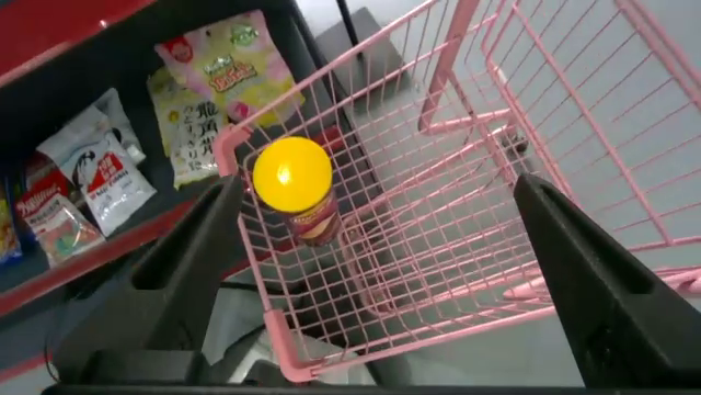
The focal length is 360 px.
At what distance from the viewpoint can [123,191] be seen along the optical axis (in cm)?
69.7

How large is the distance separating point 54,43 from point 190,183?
1.345 ft

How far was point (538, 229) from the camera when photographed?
107 millimetres

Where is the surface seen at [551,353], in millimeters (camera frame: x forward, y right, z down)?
(1033, 573, 444)

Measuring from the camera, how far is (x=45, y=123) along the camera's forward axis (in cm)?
76.7

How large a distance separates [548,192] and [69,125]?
0.87 metres

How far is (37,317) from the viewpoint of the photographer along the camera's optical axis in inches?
46.96

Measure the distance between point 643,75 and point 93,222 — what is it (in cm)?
145.0

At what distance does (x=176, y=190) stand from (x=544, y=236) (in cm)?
71.8

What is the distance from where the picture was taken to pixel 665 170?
3.331ft

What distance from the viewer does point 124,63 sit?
0.72 meters

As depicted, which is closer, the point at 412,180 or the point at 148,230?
the point at 148,230

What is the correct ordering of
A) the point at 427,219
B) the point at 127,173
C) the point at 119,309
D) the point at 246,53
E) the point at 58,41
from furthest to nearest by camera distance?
the point at 427,219 → the point at 127,173 → the point at 246,53 → the point at 58,41 → the point at 119,309

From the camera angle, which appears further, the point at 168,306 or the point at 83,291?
the point at 83,291

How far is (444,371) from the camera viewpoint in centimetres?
107.0

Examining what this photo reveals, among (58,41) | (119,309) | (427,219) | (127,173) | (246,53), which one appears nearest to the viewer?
(119,309)

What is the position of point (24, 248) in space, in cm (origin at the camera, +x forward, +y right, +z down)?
(73.6, -66.9, 10.2)

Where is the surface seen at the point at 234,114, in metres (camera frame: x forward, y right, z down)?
(0.637, -0.205, -0.148)

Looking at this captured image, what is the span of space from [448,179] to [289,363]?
811mm

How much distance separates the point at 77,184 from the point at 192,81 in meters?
0.35

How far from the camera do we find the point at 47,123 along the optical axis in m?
0.77

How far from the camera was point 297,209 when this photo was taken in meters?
0.32

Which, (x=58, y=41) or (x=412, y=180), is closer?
(x=58, y=41)
